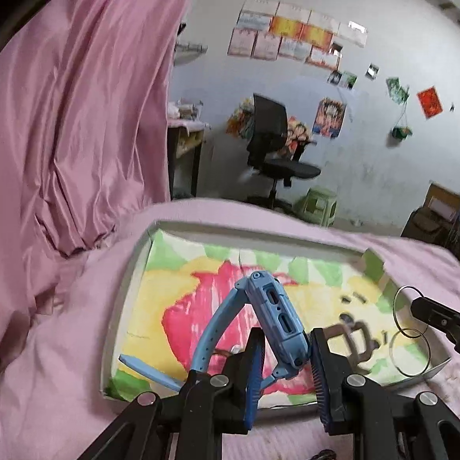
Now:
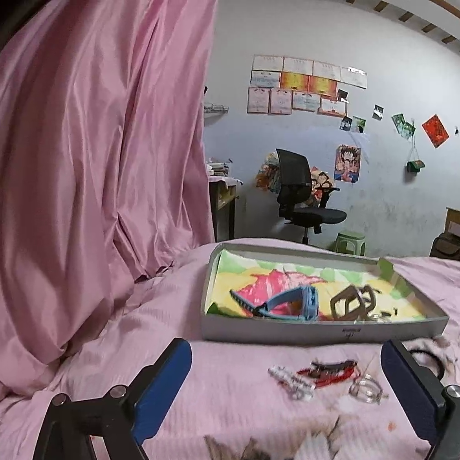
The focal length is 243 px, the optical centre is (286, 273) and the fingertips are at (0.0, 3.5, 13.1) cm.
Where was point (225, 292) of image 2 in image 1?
[151, 313]
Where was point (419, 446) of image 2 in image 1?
out of view
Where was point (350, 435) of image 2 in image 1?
out of view
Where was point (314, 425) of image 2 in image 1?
out of view
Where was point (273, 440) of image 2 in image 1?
out of view
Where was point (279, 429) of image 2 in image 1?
out of view
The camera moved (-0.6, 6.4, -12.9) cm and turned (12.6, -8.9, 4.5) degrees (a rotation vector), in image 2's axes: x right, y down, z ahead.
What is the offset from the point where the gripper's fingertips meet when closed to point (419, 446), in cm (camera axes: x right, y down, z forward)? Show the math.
Match in image 1: out of view, so can't triangulate
Depth by eye ≈ 11.7 cm
Right of the camera ≈ 9.3 cm
Down from the camera ≈ 12.1 cm
From the fingertips = (right, down, depth) − fingertips = (9.3, 12.1, 11.7) − (0.0, 3.5, 13.1) = (9.3, 8.6, -1.4) cm
Is that point where the fingertips would close? no
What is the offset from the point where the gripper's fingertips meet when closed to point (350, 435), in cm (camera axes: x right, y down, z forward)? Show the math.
Match in image 1: out of view, so can't triangulate
Depth by eye ≈ 12.9 cm
Right of the camera ≈ 4.2 cm
Down from the camera ≈ 10.7 cm
From the fingertips = (right, down, depth) − fingertips = (4.2, 10.7, 12.9) − (0.0, 3.5, 13.1) = (4.2, 7.2, -0.2) cm
Is that point where the fingertips would close? no
